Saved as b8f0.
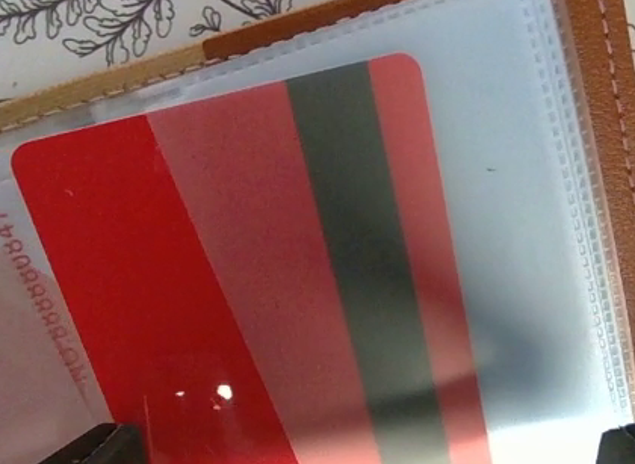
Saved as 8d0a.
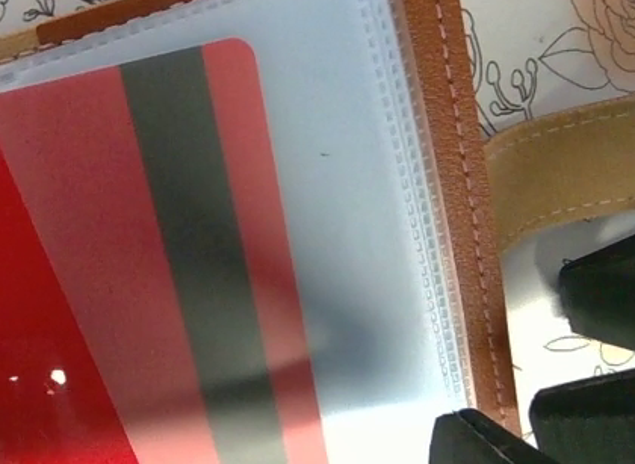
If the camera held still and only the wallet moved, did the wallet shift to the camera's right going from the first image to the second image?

no

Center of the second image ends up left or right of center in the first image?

right

